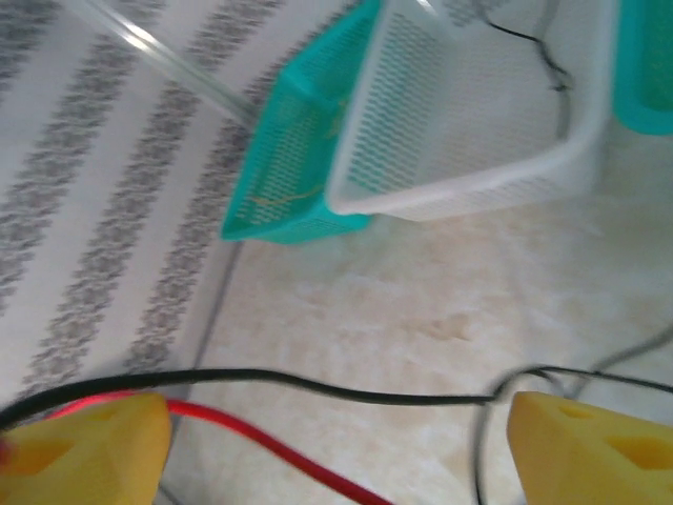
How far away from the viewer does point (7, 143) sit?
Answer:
~65.3 cm
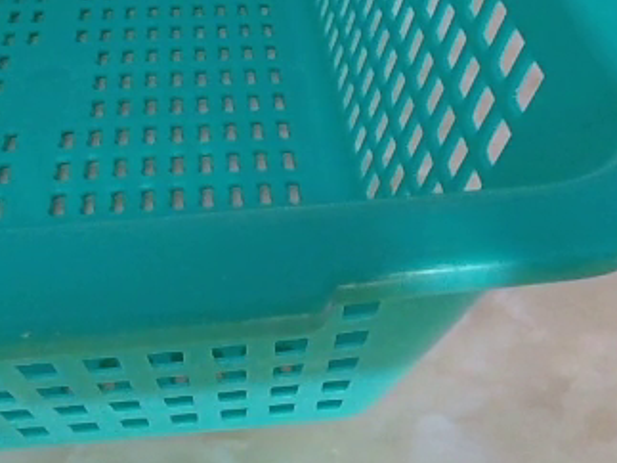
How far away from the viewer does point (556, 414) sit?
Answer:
~19.1 cm
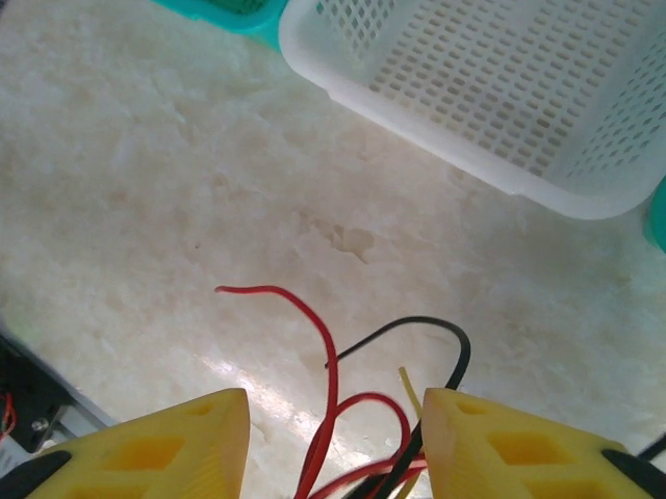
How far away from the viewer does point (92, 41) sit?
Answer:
~45.6 cm
